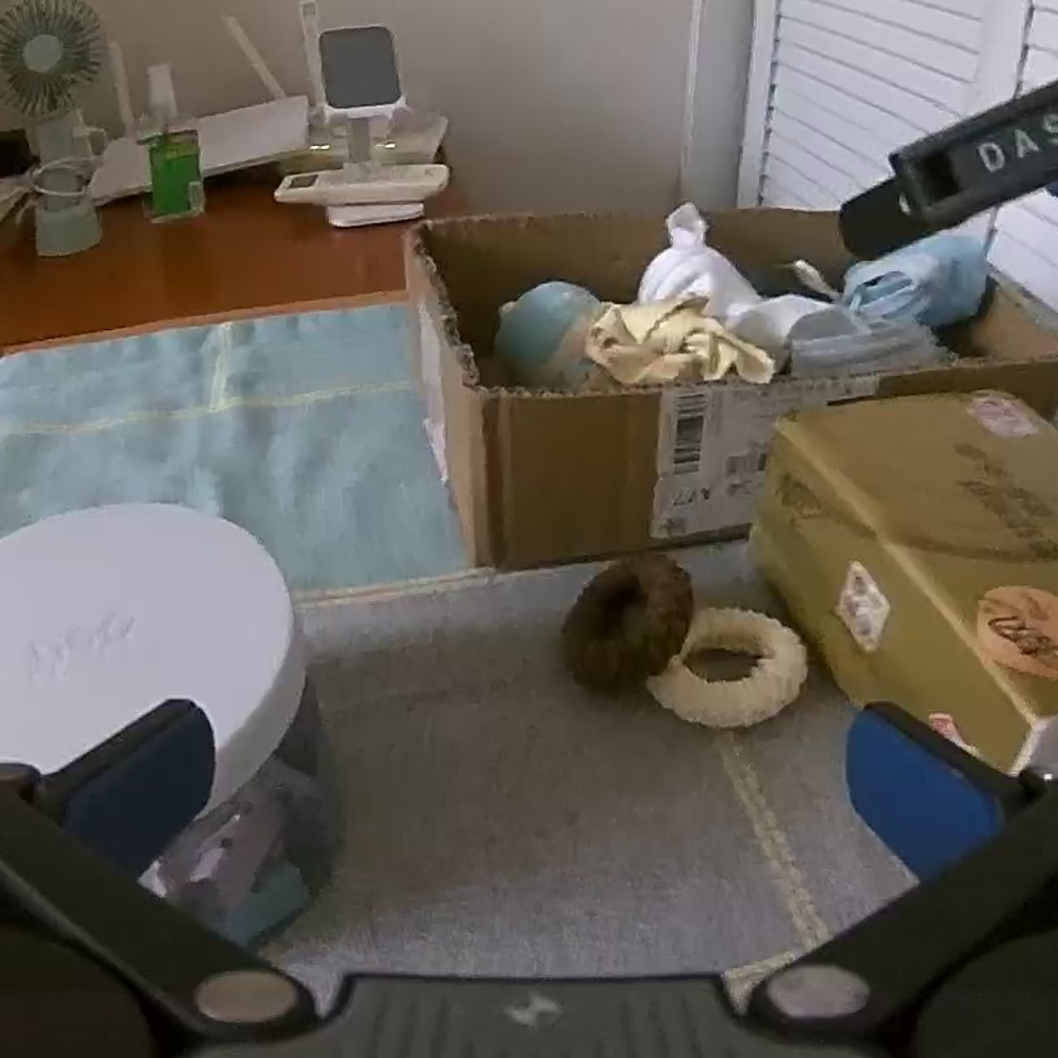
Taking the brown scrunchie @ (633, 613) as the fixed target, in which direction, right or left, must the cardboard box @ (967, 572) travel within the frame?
Left
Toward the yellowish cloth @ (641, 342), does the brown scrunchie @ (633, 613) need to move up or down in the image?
Up
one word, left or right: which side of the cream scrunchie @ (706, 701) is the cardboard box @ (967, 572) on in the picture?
Right
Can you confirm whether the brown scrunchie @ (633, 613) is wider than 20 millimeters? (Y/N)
Y
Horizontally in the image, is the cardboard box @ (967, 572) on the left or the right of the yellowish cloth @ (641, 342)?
Right
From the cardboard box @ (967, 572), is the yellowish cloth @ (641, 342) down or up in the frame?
Up
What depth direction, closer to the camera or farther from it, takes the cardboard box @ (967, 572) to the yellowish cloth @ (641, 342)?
Farther
